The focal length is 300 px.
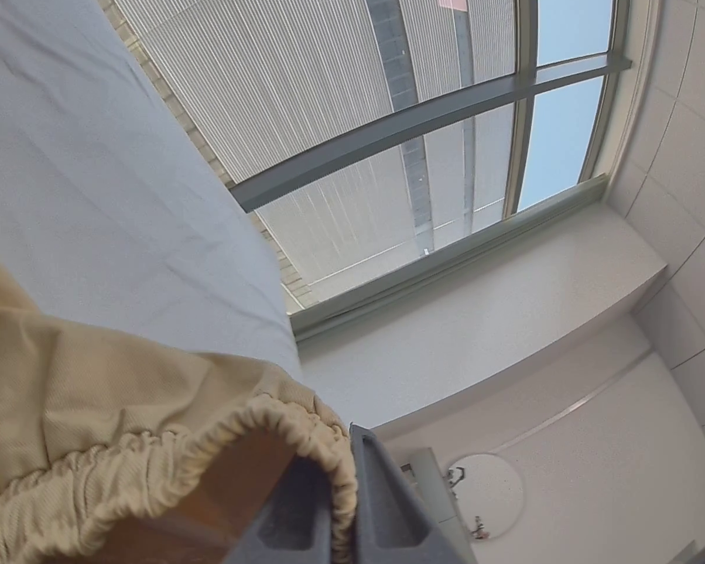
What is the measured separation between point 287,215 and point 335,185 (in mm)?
290

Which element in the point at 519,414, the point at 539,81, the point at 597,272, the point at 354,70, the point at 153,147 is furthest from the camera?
the point at 519,414

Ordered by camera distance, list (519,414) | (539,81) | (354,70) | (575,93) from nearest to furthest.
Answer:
(354,70) → (539,81) → (575,93) → (519,414)

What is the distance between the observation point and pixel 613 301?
5.775ft

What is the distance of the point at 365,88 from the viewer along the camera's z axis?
3.966 ft

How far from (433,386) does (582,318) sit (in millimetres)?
1129

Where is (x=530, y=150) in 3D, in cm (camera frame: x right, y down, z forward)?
(118.0, -85.5, 174.0)

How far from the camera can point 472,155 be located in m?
1.619

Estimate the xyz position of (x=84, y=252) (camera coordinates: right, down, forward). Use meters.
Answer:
(-0.402, -0.042, 0.355)

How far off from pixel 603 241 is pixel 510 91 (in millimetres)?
1499

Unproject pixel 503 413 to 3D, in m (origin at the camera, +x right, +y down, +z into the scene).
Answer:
(1.188, 1.033, 2.148)

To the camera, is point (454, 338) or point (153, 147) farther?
point (454, 338)

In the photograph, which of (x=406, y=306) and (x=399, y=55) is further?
(x=406, y=306)

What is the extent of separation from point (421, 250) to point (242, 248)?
4.424ft

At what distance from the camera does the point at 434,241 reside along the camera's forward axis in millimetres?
2074

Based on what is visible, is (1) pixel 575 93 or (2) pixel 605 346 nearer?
(1) pixel 575 93

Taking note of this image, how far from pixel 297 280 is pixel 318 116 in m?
1.000

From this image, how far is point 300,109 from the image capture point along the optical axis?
1191mm

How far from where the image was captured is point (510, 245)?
2.114 m

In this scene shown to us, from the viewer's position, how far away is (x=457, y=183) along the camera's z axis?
5.715ft

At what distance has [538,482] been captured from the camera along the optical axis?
184.4 cm

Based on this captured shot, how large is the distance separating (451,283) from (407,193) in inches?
30.30

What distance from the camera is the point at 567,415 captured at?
2009mm
